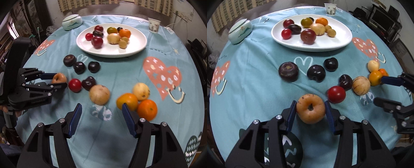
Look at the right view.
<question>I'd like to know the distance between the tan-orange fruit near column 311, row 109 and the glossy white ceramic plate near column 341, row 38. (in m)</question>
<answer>0.223 m</answer>
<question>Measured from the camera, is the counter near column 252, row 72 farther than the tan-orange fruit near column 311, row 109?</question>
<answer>yes</answer>
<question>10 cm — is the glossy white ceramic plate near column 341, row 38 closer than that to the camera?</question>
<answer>no</answer>
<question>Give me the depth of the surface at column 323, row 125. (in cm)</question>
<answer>12.0 cm</answer>
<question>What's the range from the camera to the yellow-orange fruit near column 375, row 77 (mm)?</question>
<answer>142 mm</answer>
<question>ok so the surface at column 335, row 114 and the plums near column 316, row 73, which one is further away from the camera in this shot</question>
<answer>the plums near column 316, row 73</answer>
